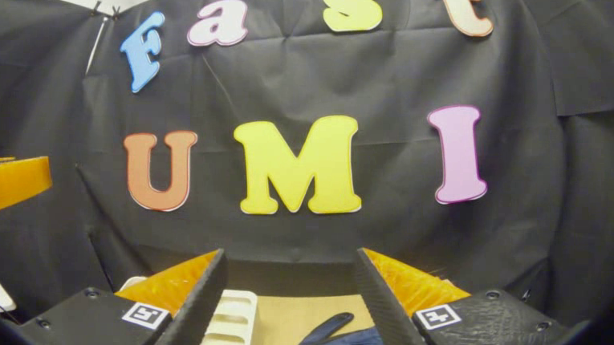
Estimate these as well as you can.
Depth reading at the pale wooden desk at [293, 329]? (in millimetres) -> around 649 mm
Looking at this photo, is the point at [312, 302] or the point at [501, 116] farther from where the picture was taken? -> the point at [312, 302]
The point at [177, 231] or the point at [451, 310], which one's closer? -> the point at [451, 310]
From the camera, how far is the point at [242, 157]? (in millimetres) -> around 777 mm
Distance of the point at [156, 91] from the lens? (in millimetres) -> around 777 mm
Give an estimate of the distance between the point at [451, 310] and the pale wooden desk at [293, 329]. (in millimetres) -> around 752 mm
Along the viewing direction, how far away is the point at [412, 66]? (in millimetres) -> around 673 mm
